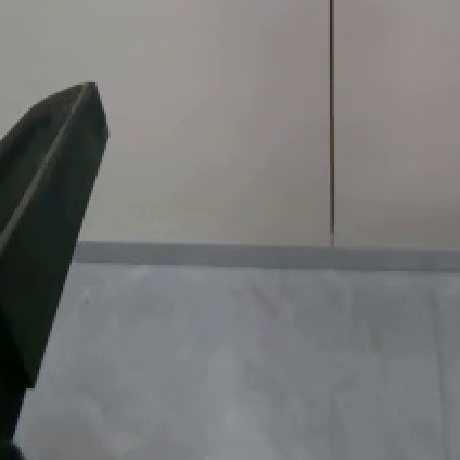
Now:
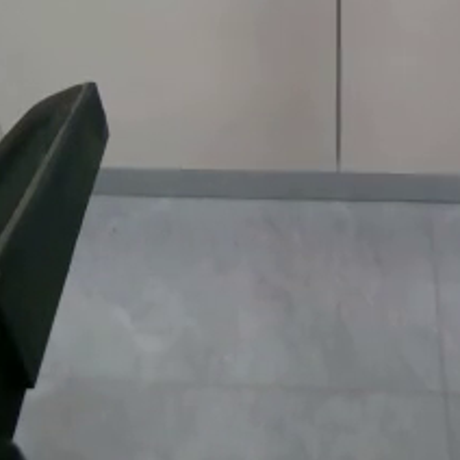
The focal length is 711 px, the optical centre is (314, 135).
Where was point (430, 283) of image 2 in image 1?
[434, 365]
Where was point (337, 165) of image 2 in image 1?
[330, 239]
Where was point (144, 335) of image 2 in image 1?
[117, 429]
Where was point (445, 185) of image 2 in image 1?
[450, 252]
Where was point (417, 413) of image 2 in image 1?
out of view
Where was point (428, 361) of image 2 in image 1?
out of view
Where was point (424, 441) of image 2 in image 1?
out of view
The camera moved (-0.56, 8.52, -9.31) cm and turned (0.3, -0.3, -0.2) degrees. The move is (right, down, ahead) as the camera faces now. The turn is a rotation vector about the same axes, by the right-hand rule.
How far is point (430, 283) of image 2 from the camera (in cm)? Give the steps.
Match in image 1: (434, 365)
Lens distortion: small
Without the rotation = (434, 365) rotated by (-0.3, 0.3, 0.2) degrees = (437, 370)
Shift in y = 370 - 283 = 87 px
Pixels from centre = 370 - 135 = 235 px
Depth = (focal length * move down - pixels from centre * move ahead) / shift = (711 * 8.52 - 235 * (-9.31)) / 87 = (6057.72 - (-2187.85)) / 87 = 8245.57 / 87 = 94.8 cm
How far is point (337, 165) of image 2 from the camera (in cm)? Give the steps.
Match in image 1: (330, 239)
Lens distortion: small
Without the rotation = (330, 239) rotated by (-0.3, 0.3, 0.2) degrees = (333, 243)
Shift in y = 243 - 165 = 78 px
Pixels from centre = 243 - 135 = 108 px
Depth = (focal length * move down - pixels from centre * move ahead) / shift = (711 * 8.52 - 108 * (-9.31)) / 78 = (6057.72 - (-1005.48)) / 78 = 7063.2 / 78 = 90.6 cm
